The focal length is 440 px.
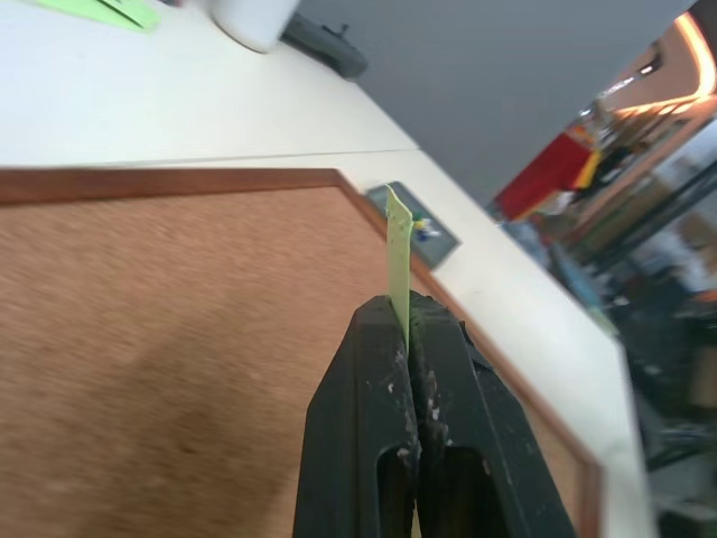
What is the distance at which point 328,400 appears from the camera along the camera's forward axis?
65 millimetres

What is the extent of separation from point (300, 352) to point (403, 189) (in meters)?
0.308

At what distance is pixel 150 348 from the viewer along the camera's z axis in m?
0.160

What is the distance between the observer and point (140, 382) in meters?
0.149

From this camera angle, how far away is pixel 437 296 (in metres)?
0.340

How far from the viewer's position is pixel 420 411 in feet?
0.205

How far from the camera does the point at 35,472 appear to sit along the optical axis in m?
0.115

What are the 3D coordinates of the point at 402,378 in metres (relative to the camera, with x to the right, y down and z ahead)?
(0.007, 0.016, 0.065)

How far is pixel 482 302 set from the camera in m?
0.429

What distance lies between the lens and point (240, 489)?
0.472 ft

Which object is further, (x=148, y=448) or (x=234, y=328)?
(x=234, y=328)

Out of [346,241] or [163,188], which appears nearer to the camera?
[163,188]

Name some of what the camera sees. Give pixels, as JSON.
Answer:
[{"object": "green note", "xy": [397, 252]}]

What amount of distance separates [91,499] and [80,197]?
0.126 metres

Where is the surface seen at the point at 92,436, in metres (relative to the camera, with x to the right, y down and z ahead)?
(-0.078, 0.049, 0.129)

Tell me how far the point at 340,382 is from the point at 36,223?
0.524ft

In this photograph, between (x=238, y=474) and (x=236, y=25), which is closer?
(x=238, y=474)

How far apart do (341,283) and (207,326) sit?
0.100 m
